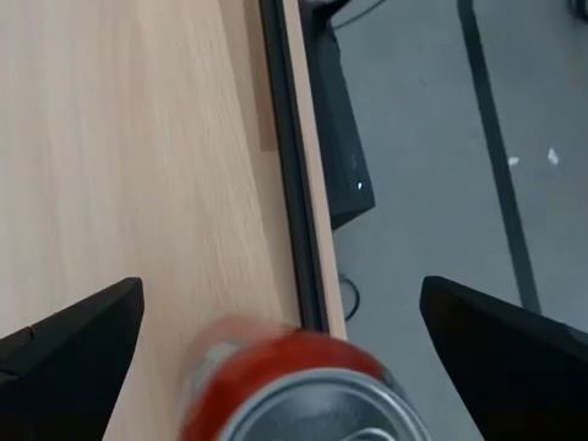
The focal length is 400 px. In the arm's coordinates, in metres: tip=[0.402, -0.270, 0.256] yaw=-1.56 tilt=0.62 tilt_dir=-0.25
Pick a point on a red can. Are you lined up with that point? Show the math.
Red can: pixel (297, 386)
Where the gripper would land if it went straight down: (233, 305)
Error right in the image ≈ 0.000 m
Error up in the image ≈ -0.024 m
Image right, in the arm's axes = (cos(yaw), sin(yaw)) = (cos(-1.56), sin(-1.56)) = (0.011, -1.000)
Image up, in the arm's axes = (-sin(yaw), cos(yaw)) = (1.000, 0.011)
Move = error right × image right + error up × image up = 0.000 × (0.011, -1.000) + (-0.024) × (1.000, 0.011) = (-0.024, 0.000) m
Target = tip + move = (0.402, -0.270) + (-0.024, 0.000) = (0.378, -0.270) m
Distance to move = √((-0.024)² + 0.000²) = 0.024 m
Lined up (within 0.02 m)? 0.024 ≥ 0.02, so no
